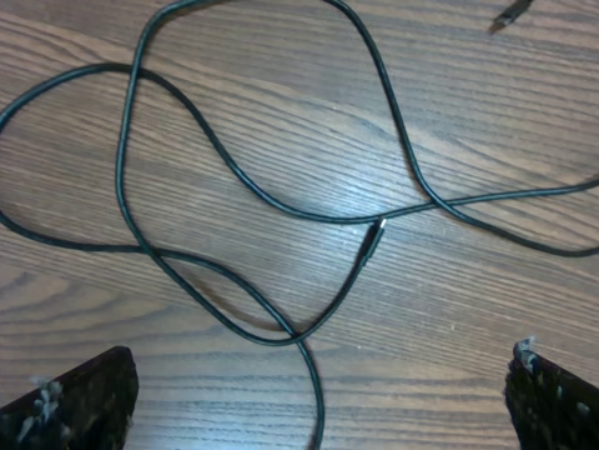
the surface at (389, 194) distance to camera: 28.4 centimetres
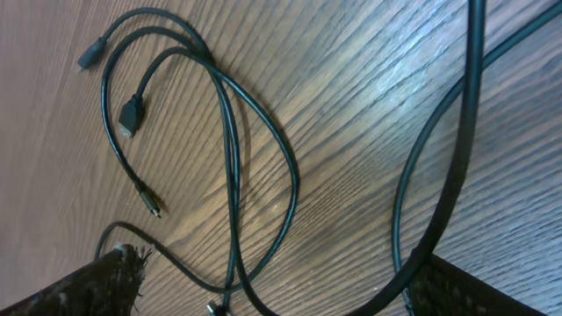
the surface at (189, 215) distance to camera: 23.4 centimetres
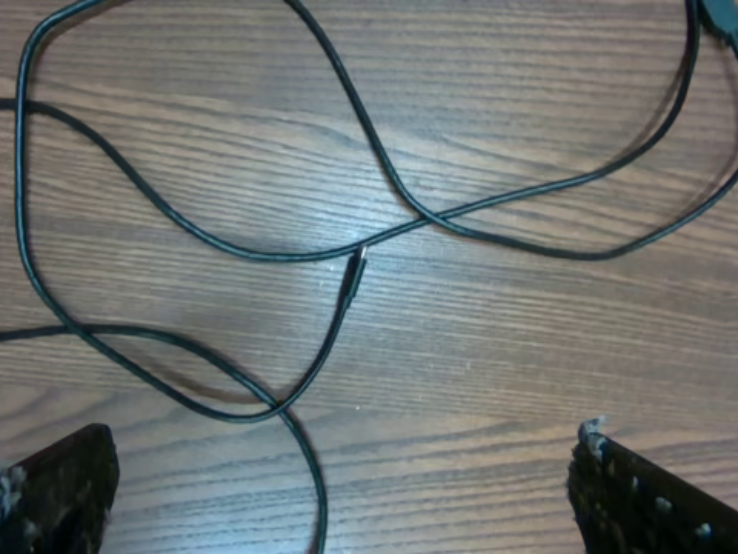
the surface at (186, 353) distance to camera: 26.8 centimetres
